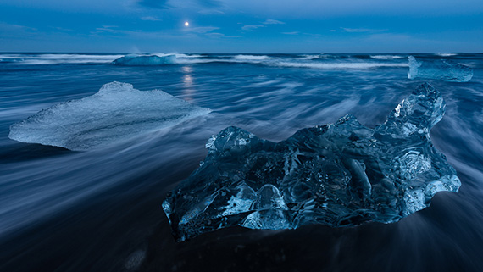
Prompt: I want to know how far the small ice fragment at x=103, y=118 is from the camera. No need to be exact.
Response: 1.8 m, roughly.

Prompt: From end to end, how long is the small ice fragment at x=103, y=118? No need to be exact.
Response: Approximately 1.4 m.

